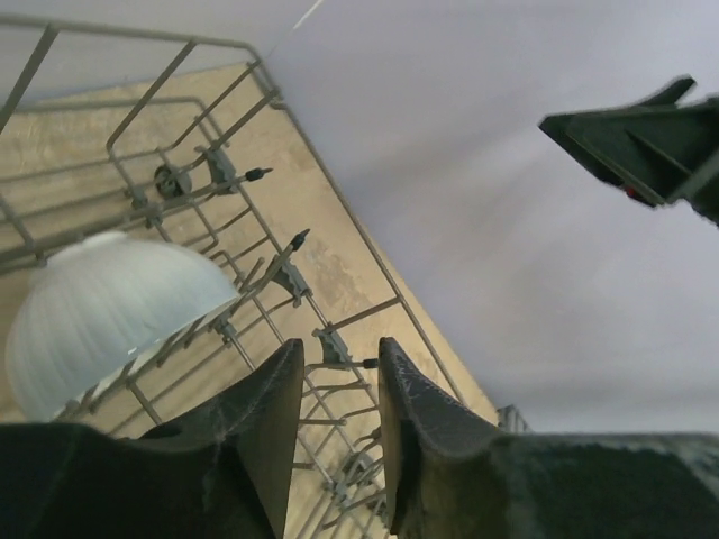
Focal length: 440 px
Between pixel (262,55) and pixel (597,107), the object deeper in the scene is pixel (262,55).
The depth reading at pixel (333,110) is 66.0 centimeters.
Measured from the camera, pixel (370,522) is 44.5 centimeters away.
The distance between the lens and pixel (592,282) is 65.5 centimeters.
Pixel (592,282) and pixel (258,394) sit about 67.1 centimeters from each other.
